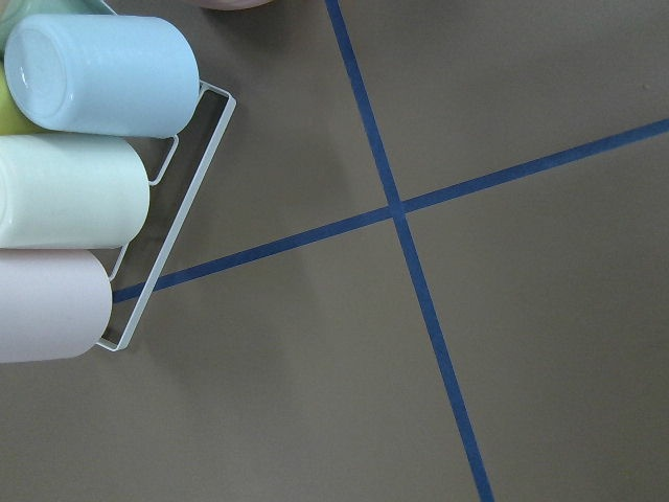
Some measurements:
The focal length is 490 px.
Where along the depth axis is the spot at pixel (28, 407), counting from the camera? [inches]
Roughly 15.8 in.
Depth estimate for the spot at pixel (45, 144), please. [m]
Looks like 0.263 m.
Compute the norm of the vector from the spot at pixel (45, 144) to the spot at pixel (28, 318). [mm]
Best guess: 95 mm.
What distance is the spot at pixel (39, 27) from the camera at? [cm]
It's roughly 24.2 cm from the lens.
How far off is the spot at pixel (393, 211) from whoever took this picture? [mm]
That's 377 mm.
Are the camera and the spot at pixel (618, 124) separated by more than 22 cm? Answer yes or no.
Yes.
